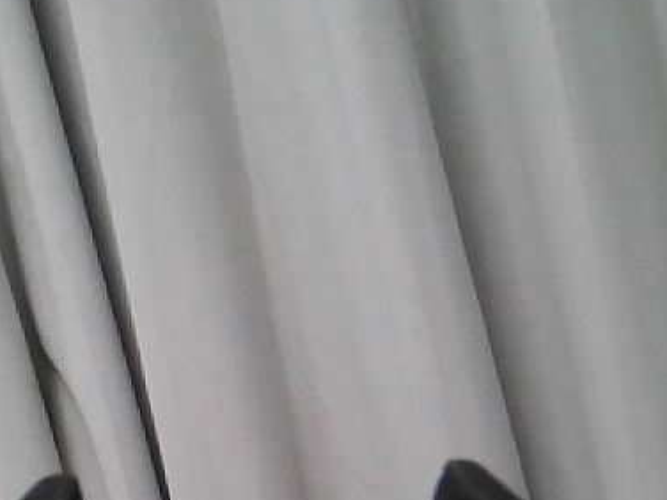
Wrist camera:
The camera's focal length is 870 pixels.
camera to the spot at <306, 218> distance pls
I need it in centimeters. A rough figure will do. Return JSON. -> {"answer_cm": 63}
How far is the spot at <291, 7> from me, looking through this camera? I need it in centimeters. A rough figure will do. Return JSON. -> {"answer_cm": 60}
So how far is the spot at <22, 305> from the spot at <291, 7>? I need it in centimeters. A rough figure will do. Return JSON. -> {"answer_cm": 32}
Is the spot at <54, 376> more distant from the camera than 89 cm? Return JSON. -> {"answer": false}
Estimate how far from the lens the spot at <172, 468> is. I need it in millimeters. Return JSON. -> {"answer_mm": 630}
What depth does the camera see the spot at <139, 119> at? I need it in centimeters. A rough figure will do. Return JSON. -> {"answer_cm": 61}
